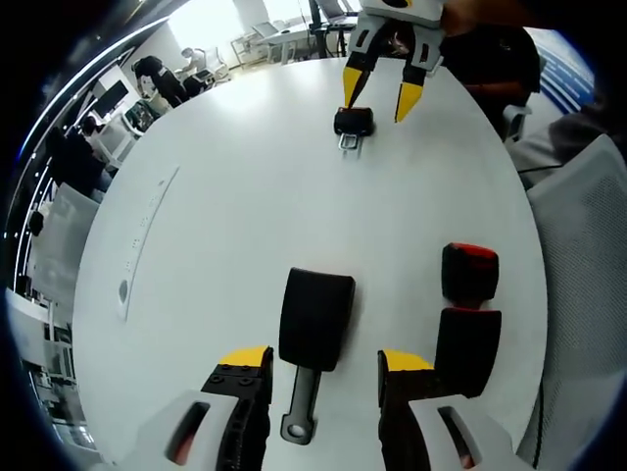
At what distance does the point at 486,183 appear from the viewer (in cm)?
18.4

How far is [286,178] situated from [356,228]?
0.339ft

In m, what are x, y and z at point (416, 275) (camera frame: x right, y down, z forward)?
(0.082, 0.023, 0.167)

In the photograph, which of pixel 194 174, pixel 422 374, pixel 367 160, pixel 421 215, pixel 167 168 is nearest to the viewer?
pixel 422 374

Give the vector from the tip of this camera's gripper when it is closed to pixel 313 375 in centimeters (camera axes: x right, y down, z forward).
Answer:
(-1.1, 4.4, 3.1)

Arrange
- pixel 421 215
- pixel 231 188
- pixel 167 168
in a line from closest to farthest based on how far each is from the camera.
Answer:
pixel 421 215
pixel 231 188
pixel 167 168

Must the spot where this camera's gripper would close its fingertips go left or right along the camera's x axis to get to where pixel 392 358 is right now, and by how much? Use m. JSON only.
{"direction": "right", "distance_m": 0.032}

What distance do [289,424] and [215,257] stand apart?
0.19m

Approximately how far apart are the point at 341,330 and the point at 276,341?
0.06 metres

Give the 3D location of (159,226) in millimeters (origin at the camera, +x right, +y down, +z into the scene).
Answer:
(-257, -36, 251)

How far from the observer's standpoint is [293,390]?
5.67 inches

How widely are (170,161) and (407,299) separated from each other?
47.2 centimetres

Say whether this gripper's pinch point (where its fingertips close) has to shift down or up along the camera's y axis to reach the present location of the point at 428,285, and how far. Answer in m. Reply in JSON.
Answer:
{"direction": "up", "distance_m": 0.028}

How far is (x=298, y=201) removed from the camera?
214mm

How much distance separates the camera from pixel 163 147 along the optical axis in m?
0.36

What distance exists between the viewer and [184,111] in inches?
17.24

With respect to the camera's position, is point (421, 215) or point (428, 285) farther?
point (421, 215)

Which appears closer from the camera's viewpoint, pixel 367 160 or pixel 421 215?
pixel 421 215

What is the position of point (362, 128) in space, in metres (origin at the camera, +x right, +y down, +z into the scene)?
(0.050, -0.150, 0.223)

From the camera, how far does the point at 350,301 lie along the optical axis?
15.1cm

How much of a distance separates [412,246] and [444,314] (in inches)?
2.68

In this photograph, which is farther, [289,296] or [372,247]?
[372,247]

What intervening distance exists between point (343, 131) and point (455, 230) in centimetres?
17.2

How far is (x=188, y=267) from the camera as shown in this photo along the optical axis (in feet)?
0.69

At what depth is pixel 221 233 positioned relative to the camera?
21.9 cm

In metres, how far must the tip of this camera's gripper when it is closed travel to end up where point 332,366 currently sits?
0.04

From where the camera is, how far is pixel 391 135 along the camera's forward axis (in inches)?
9.01
